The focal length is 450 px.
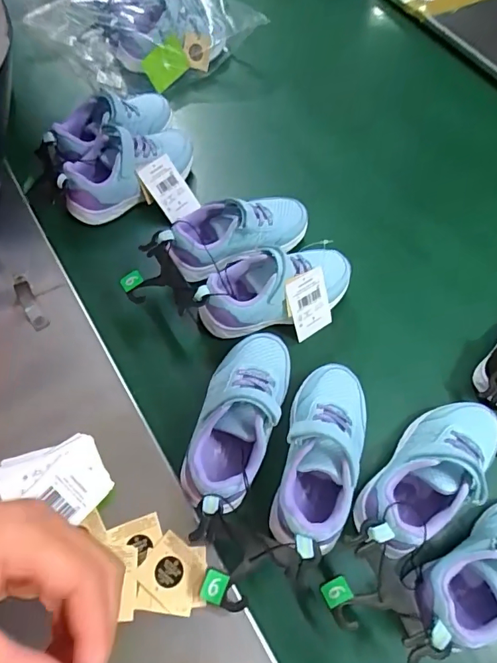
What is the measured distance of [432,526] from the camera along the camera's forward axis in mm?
386

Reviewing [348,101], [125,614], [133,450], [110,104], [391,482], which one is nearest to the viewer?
[125,614]

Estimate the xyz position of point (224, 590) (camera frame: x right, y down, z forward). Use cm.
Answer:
(-1.8, 20.3, 35.4)

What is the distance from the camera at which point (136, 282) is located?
48.4cm

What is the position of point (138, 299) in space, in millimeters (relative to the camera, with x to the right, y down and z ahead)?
(-118, -34, 482)

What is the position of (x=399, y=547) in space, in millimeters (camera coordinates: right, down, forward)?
(132, 189, 395)

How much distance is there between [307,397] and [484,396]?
0.634ft

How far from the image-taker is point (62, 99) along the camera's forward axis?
0.75m

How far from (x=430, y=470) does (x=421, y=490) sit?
0.05m

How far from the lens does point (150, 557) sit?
377 mm

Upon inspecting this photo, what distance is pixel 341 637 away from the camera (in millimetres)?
391

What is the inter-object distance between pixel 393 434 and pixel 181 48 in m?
0.62

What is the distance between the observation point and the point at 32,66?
725 millimetres

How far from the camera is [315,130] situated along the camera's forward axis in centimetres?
76.7

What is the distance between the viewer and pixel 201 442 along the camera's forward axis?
0.41 meters

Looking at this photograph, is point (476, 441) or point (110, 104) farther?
point (110, 104)

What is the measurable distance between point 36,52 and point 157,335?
0.52 metres

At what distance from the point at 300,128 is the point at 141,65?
26.3cm

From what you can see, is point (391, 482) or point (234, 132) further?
point (234, 132)

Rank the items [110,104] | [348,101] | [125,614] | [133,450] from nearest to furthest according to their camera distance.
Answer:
[125,614]
[110,104]
[133,450]
[348,101]

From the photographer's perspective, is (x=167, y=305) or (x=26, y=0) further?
(x=26, y=0)

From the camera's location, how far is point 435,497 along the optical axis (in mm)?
427

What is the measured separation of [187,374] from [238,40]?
0.53 metres
